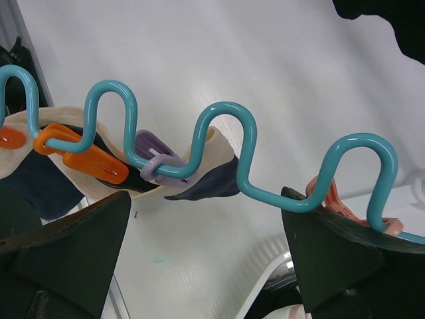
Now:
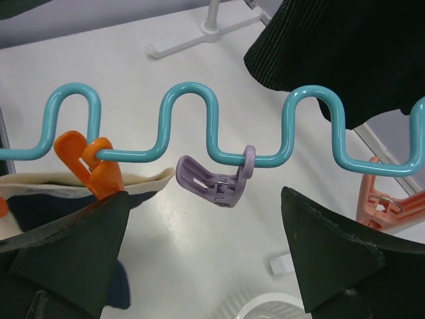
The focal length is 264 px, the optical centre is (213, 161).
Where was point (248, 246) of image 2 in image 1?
hidden
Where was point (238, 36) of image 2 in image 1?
out of view
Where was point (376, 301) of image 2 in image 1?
on the gripper
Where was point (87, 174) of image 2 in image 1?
moved
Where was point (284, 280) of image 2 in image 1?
hidden
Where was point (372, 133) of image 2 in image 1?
out of view
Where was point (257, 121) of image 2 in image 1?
[309, 41]
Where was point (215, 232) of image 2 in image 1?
[253, 176]
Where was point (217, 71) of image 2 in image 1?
out of view
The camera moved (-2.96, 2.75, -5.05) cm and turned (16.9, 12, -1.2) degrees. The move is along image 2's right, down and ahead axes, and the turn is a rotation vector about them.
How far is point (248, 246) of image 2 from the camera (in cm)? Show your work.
In image 1: hidden, so can't triangulate
Depth by eye ≈ 46.9 cm
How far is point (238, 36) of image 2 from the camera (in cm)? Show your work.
In image 1: out of view, so can't triangulate
Depth by eye ≈ 72.8 cm
